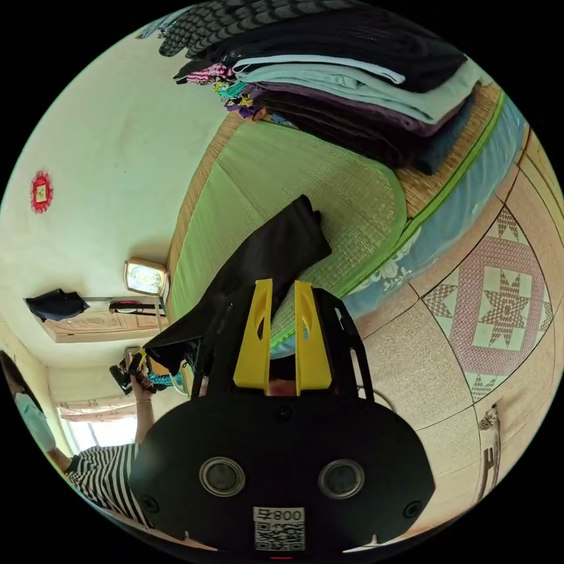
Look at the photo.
Could you estimate how far the surface at (370,325) is from the camera?
(1) 1.252 m
(2) 0.585 m
-> 2
Of the surface at (223,202) and the surface at (413,335), which is a longer way from the camera?
(1) the surface at (223,202)
(2) the surface at (413,335)
-> 2
What depth does the camera see the surface at (332,207) at?
(1) 0.096 m
(2) 0.199 m
-> 2
